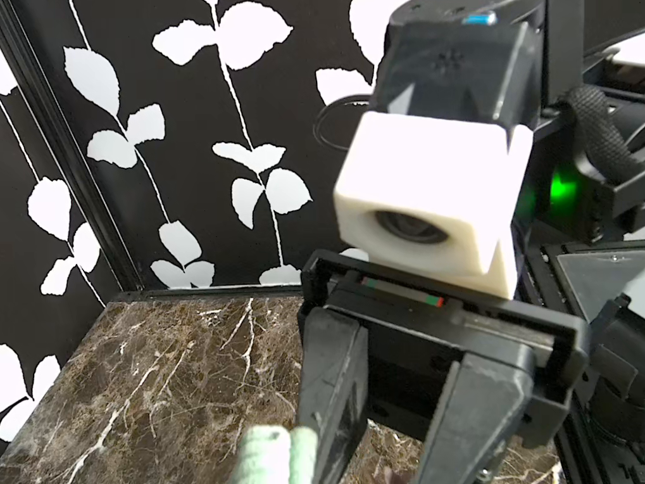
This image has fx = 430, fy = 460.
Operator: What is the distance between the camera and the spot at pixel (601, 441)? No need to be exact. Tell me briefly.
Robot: Roughly 0.46 metres from the viewpoint.
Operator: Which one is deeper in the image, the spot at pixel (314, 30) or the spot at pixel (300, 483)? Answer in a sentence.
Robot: The spot at pixel (314, 30) lies farther out.
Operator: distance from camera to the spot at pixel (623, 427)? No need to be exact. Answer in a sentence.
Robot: I'd estimate 0.44 metres.
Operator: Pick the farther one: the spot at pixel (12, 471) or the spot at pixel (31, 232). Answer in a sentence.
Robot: My answer is the spot at pixel (31, 232).
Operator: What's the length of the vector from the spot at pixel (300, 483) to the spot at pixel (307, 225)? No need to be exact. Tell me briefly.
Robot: Straight line: 0.69 metres.
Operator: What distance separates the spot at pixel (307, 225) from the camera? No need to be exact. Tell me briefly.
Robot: Roughly 0.77 metres.
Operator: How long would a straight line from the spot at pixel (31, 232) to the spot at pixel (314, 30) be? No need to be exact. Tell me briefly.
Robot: Close to 0.52 metres.
